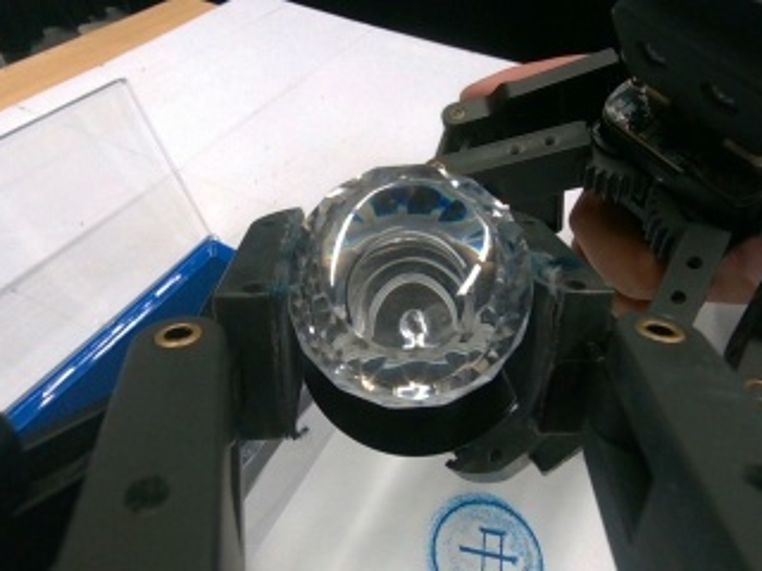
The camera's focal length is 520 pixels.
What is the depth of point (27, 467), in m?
0.063
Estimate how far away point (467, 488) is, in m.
0.200
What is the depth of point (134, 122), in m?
0.226
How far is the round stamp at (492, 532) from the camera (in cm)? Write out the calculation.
Real size ≈ 3.8 cm
Endpoints: (432, 532), (534, 532)
Apparent size = 534 − 432 = 102 px
Depth = focal length × real size / apparent size = 520 × 3.8 / 102 = 19.4 cm
